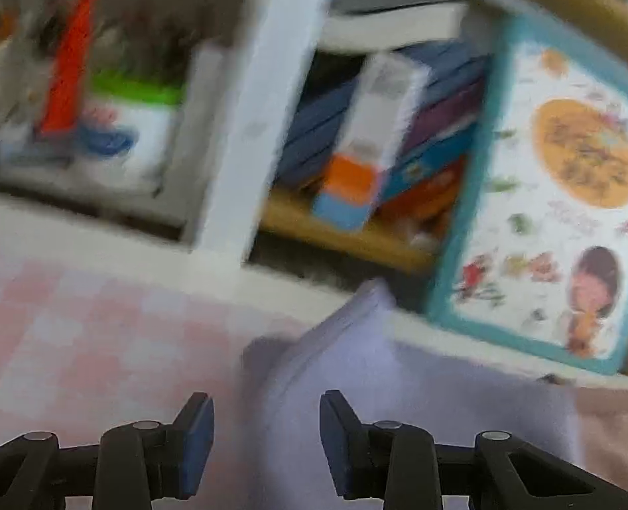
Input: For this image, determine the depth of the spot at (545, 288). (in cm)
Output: 41.0 cm
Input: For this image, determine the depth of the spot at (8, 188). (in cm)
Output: 37.0 cm
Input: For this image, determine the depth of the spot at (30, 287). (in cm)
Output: 24.6 cm
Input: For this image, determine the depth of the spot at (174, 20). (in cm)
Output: 53.2 cm
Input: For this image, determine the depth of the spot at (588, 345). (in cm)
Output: 42.6 cm
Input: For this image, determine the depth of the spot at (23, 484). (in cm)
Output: 6.6 cm
